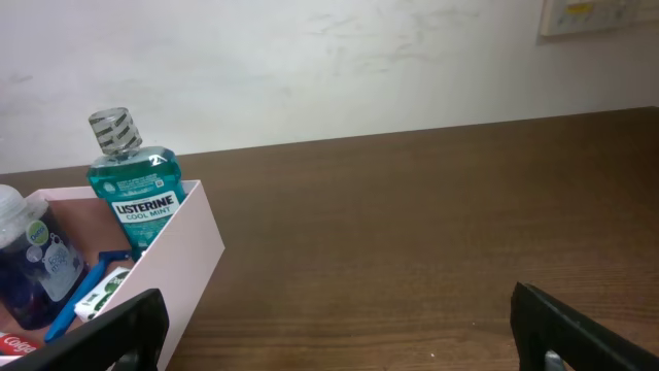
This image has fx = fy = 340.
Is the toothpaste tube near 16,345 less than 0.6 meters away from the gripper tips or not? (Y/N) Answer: Y.
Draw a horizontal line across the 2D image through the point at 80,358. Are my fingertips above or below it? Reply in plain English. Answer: In the 2D image, the fingertips are above the point at 80,358.
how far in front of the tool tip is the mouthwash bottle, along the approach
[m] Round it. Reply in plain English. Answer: Around 0.20 meters to go.
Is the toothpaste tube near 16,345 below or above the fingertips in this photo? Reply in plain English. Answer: In the photo, the toothpaste tube near 16,345 is below the fingertips.
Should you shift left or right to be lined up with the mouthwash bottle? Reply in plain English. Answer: Looks like left.
